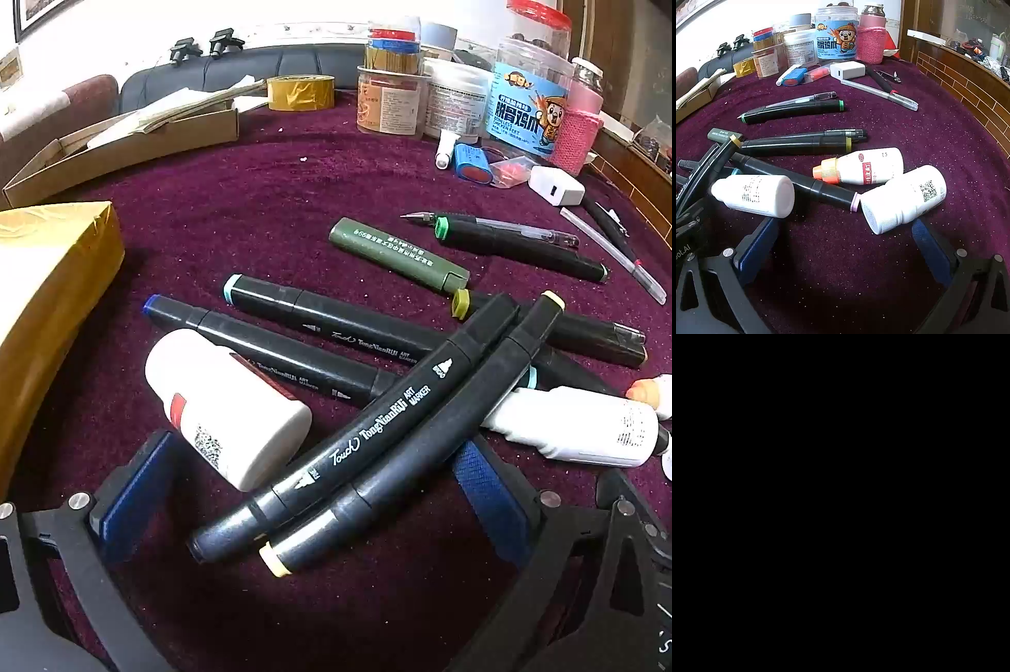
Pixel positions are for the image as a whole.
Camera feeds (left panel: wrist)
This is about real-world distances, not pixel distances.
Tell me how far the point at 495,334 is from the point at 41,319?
0.601 ft

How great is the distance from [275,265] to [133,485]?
0.129 meters

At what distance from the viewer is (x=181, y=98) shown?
0.328m

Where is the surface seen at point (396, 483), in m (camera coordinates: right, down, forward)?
(0.018, 0.042, 0.084)

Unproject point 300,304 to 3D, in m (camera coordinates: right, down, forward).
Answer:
(-0.015, -0.014, 0.133)

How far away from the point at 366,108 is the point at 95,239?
0.308 m

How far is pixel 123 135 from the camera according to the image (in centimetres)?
22.7

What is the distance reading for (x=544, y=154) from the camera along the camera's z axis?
0.277 meters

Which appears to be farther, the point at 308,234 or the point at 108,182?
the point at 108,182

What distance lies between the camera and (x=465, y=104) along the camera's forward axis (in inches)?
10.80

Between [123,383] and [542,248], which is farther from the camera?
[542,248]

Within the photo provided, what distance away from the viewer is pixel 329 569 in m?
0.083

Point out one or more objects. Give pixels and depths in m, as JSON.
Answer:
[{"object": "purple cloth", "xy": [278, 196], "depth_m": 0.211}, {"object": "small white bottle", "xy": [228, 408], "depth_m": 0.082}, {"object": "green tube", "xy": [398, 257], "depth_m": 0.162}]

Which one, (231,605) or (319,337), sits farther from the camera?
(319,337)

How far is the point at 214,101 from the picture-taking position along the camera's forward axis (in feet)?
0.865

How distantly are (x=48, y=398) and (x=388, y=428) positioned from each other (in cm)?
15.8

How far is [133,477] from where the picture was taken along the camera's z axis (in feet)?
0.232

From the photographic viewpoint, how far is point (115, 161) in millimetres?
246
